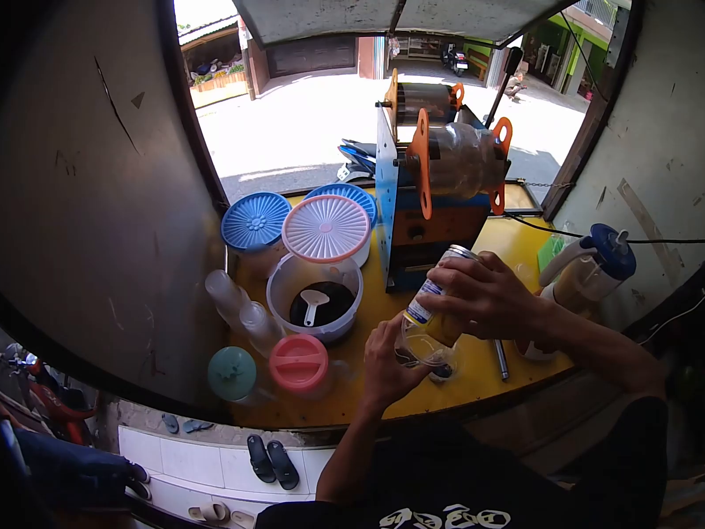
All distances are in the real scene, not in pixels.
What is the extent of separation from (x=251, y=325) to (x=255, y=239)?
24.3 cm

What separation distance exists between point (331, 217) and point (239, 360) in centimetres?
40.2

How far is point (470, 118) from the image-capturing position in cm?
48.6

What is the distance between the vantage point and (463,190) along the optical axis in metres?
0.38

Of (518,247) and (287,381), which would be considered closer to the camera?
(287,381)

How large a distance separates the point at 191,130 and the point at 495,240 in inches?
39.75

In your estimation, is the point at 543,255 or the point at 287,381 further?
the point at 543,255

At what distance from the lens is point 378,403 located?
1.105 feet

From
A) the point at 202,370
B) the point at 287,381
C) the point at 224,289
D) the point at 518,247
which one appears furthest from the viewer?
the point at 518,247

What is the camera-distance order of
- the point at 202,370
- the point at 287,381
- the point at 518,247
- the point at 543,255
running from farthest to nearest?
the point at 518,247
the point at 543,255
the point at 202,370
the point at 287,381

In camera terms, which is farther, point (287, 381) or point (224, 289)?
point (224, 289)

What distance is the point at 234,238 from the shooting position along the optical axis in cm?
66.0

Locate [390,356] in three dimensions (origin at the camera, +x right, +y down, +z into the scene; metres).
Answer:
(0.050, 0.124, 0.352)

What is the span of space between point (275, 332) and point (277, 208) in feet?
1.08

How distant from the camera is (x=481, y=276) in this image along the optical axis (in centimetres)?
25.3

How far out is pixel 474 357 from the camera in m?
0.61

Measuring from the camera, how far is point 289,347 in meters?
0.54

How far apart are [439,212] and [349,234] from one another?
0.717 ft

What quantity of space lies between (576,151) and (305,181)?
2.85m

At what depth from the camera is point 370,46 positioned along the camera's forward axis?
4420 millimetres

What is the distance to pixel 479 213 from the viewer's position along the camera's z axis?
50.6 cm

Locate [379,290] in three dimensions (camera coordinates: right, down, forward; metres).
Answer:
(0.074, 0.072, 0.755)

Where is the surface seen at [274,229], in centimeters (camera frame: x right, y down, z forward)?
(-20.1, -8.9, 67.8)
